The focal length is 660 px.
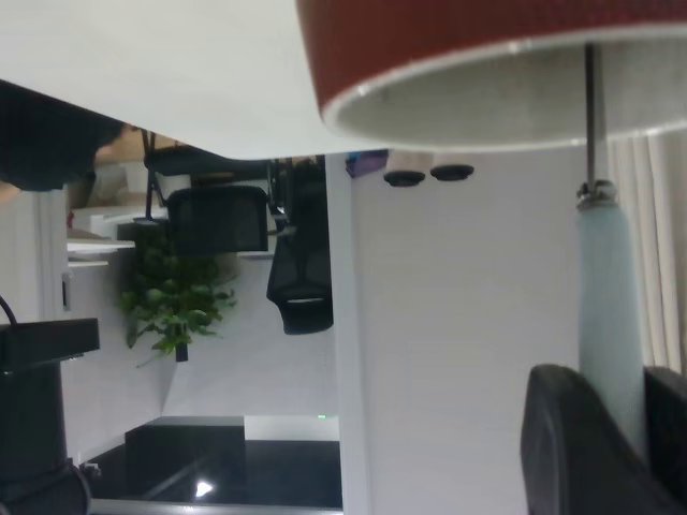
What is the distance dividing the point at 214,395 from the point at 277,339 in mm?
820

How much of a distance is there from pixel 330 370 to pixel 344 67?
5.228m

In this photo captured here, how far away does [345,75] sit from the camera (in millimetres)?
96

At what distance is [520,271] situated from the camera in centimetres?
149.0

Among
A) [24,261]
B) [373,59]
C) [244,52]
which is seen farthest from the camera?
[24,261]

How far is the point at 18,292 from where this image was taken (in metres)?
2.085

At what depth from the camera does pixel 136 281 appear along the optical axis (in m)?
5.937

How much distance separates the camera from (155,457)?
234.72 inches

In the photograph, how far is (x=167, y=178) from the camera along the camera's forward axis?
3276 millimetres

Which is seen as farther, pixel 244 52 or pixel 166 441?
pixel 166 441

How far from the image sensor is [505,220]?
59.04 inches

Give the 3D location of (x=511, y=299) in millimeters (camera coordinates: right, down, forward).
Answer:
(366, 79, 1499)

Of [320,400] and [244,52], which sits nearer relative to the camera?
[244,52]

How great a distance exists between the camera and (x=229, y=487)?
564.7 cm

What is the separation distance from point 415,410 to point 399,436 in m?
0.078

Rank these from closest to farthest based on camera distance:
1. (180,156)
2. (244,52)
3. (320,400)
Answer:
(244,52), (180,156), (320,400)

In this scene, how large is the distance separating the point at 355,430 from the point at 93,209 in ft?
12.721

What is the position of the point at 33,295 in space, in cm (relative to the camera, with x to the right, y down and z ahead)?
(-98.8, 9.4, 207.1)

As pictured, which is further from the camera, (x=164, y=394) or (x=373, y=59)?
(x=164, y=394)

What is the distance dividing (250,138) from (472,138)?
0.448m

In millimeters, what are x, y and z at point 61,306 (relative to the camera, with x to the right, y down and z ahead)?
(-952, 135, 2186)

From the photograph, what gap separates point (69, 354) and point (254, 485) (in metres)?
5.256

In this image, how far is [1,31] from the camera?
0.299 meters
